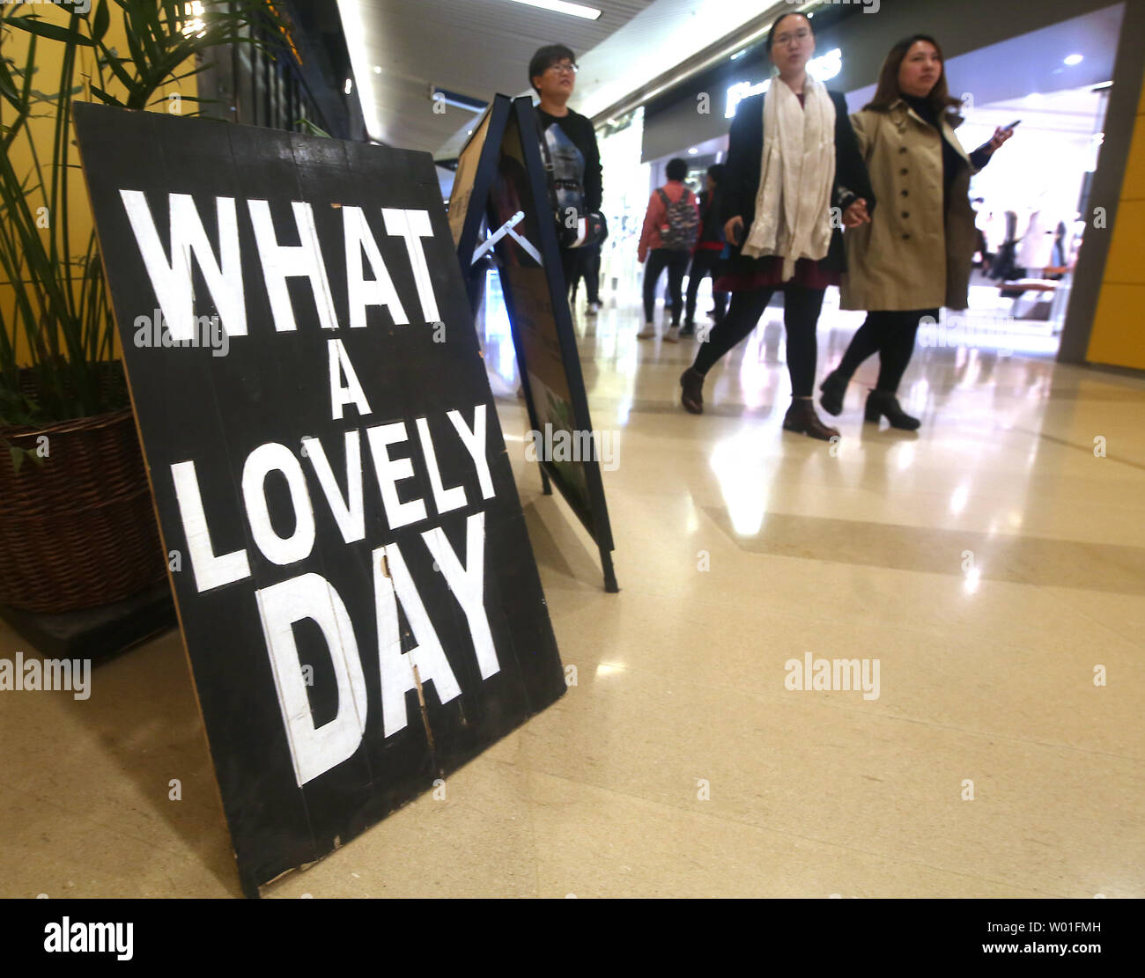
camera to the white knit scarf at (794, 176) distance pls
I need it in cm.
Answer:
about 328.1 centimetres
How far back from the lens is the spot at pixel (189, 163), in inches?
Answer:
about 56.4 inches
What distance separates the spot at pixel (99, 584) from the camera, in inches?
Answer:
about 72.1 inches
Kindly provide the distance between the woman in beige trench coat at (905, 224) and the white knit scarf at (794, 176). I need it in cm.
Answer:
about 52.7 centimetres
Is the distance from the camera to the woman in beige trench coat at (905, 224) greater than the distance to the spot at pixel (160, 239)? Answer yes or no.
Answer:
yes
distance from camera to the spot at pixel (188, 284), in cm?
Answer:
about 140.2 centimetres
